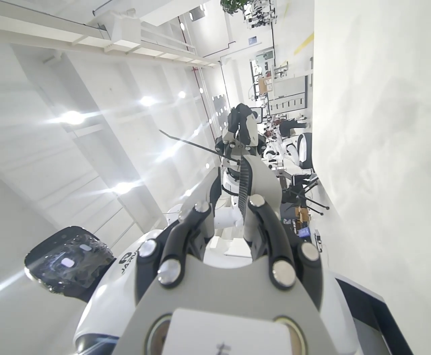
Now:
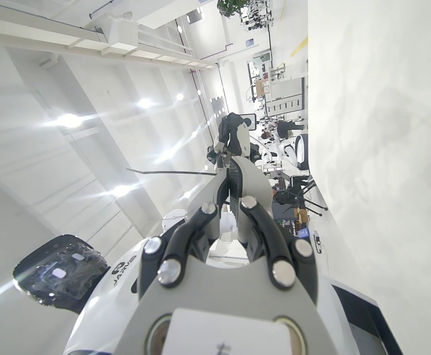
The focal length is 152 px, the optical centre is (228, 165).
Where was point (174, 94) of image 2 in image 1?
[176, 92]
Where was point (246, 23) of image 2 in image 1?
[249, 20]
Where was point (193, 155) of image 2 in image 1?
[195, 153]
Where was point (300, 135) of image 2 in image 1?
[302, 134]
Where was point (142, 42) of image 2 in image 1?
[145, 40]
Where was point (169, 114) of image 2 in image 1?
[171, 112]
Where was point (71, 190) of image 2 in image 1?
[74, 186]
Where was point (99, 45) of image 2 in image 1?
[102, 42]
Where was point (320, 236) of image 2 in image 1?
[321, 235]
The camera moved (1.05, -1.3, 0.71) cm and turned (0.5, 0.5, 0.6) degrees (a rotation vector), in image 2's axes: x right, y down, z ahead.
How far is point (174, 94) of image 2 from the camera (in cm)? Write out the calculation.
In image 1: (176, 92)
Lens distortion: small
Without the rotation = (176, 92) rotated by (-0.5, -0.5, -0.6) degrees = (174, 94)
Shift in x = 174 - 174 = 0 px, too small to triangulate
Depth by eye ~ 767.4 cm
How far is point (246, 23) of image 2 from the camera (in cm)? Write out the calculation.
In image 1: (249, 20)
Lens distortion: small
Without the rotation = (249, 20) rotated by (-0.5, -0.5, -0.6) degrees = (246, 22)
Shift in y = 22 - 23 = -1 px, too small to triangulate
Depth by eye ~ 573.0 cm
